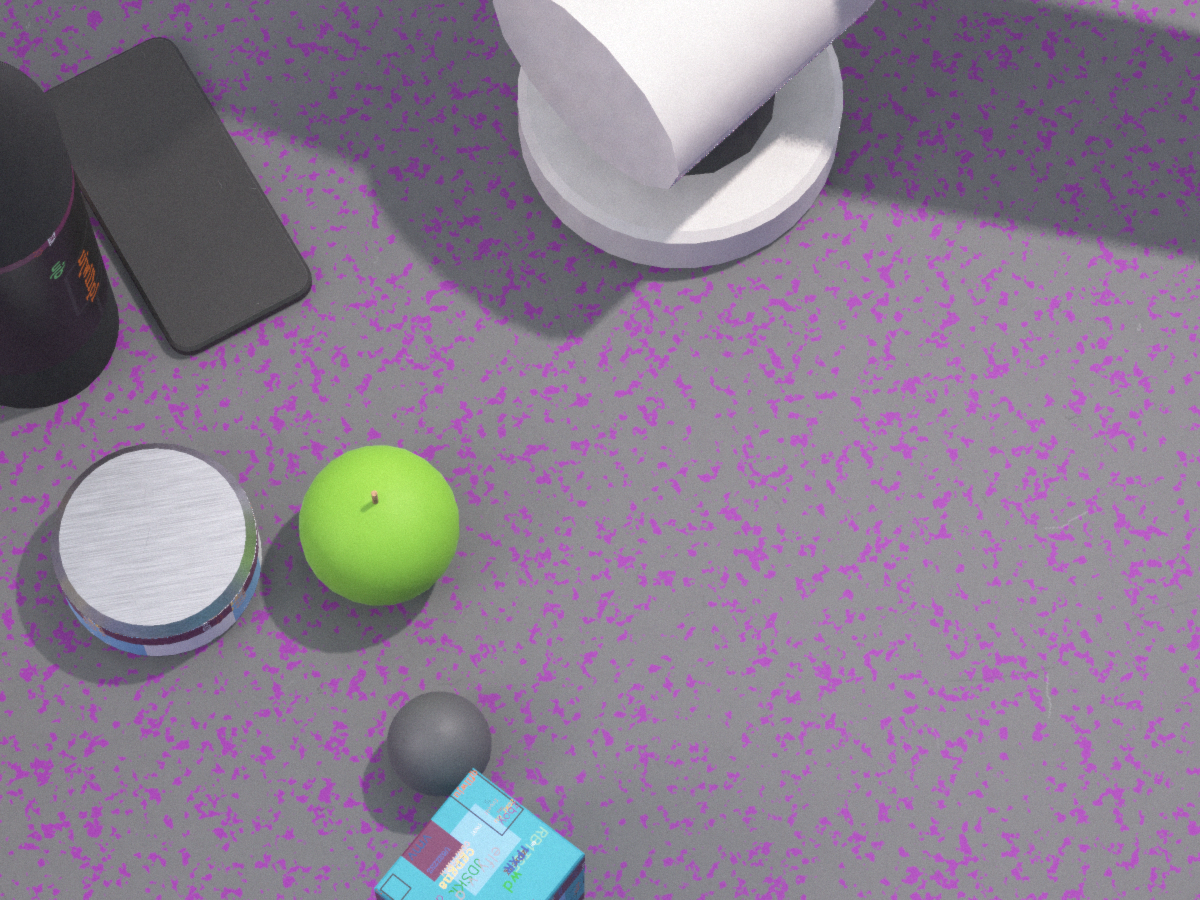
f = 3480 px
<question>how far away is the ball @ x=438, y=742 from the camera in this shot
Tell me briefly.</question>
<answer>Around 1.40 m.</answer>
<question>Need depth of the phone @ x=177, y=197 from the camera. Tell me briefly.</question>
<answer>Roughly 1.52 m from the viewpoint.</answer>
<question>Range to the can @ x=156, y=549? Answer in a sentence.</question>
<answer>The depth is 1.43 m.</answer>
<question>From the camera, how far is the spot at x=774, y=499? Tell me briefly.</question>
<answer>Maybe 1.48 m.</answer>
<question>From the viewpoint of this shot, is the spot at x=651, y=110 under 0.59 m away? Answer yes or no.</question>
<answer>no</answer>
